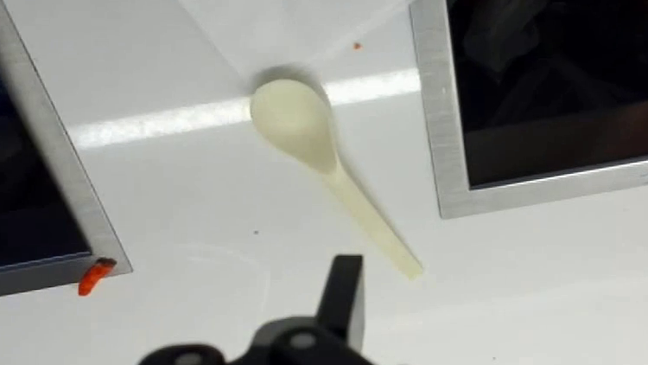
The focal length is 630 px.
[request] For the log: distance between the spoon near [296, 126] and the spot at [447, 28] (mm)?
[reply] about 89 millimeters
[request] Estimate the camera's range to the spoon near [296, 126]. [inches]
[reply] about 12.9 inches
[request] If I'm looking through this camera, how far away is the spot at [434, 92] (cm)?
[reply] about 32.1 centimeters
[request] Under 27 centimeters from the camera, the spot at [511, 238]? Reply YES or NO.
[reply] NO
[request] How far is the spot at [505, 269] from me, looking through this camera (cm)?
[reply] about 37.4 centimeters
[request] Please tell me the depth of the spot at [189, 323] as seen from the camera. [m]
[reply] about 0.401 meters
